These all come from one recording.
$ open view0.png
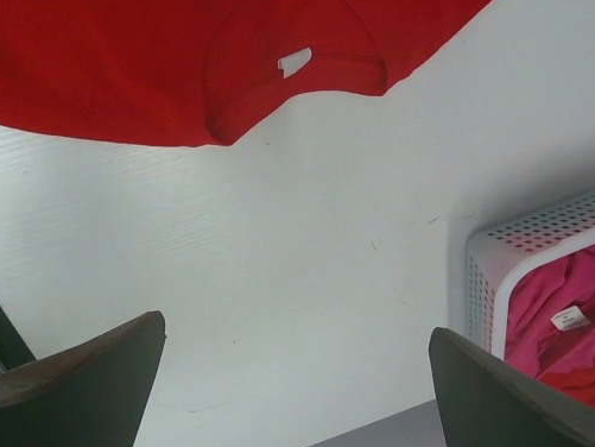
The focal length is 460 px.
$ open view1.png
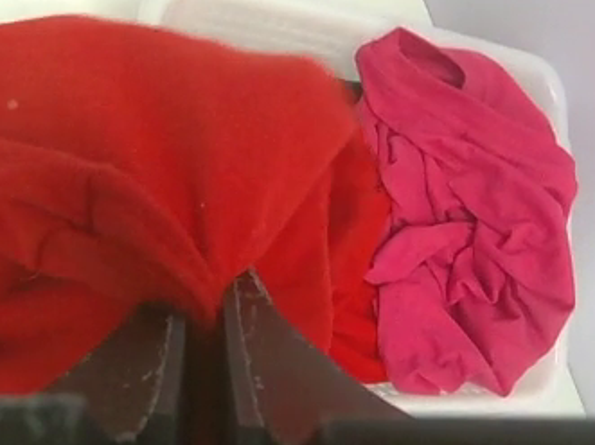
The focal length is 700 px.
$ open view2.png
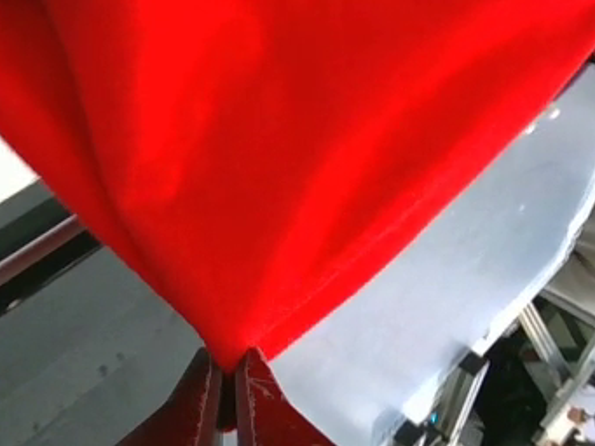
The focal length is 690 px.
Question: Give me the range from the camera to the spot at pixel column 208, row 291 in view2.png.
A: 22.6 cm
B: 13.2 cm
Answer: B: 13.2 cm

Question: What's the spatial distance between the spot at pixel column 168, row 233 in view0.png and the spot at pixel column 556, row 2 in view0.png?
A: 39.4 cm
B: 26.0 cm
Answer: A: 39.4 cm

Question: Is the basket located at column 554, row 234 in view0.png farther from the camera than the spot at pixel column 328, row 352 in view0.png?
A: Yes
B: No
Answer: B: No

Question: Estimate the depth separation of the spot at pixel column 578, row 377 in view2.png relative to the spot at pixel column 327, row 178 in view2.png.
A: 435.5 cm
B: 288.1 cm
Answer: B: 288.1 cm

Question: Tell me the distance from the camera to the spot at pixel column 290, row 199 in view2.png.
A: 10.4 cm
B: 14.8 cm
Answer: B: 14.8 cm

